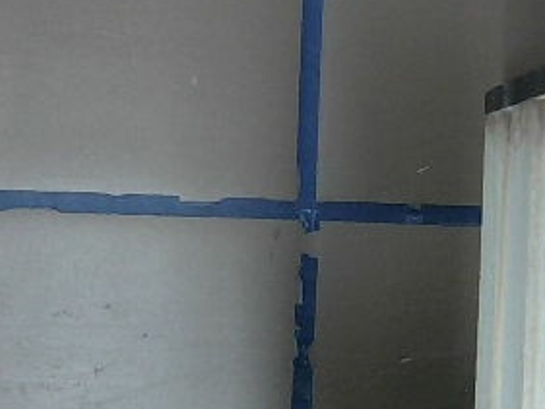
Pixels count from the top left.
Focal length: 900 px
> What's the 3D distance point column 14, row 239 to point column 109, row 150? No need to be exact. Reply in plain English.
Best guess: 64 mm.
> What's the 3D distance point column 346, row 198 to point column 86, row 355? No need to be exact. Reply in plain English.
Best guess: 151 mm.
> What's the 3D distance point column 86, row 314 to point column 443, row 22? No need to be exact. Reply in plain English.
Best guess: 227 mm.
> depth from camera for point column 127, row 163
No need to be exact. Reply in plain English.
Depth: 442 mm.
> Is it more than 200 mm from the camera to point column 109, row 150? Return a boolean.
True
